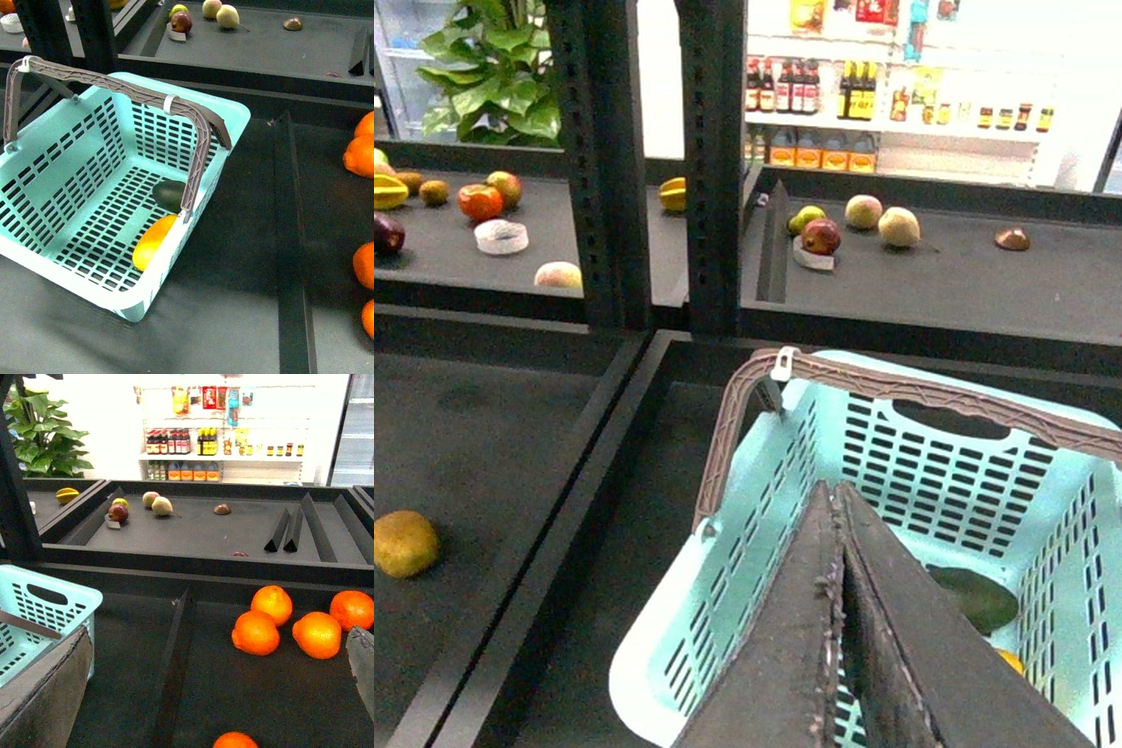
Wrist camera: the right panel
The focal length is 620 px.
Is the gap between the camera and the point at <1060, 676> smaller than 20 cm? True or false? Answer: False
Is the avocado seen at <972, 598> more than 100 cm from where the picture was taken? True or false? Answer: False
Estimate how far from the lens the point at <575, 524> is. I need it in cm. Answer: 60.2
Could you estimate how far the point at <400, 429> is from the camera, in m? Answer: 0.817
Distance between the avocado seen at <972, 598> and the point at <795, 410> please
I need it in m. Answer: 0.237
